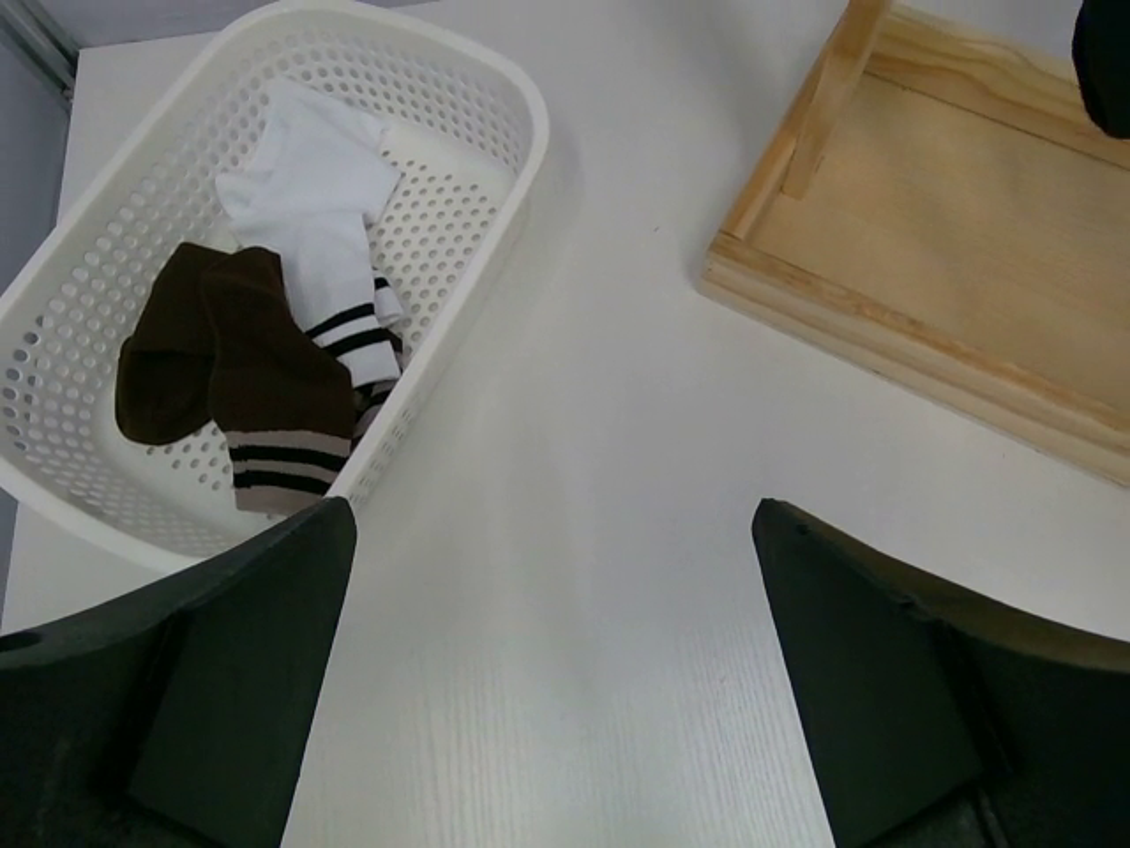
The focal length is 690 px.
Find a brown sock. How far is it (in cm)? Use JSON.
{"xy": [279, 396], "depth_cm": 39.1}
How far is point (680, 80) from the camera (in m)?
0.517
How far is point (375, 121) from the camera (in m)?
0.496
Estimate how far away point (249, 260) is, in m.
0.427
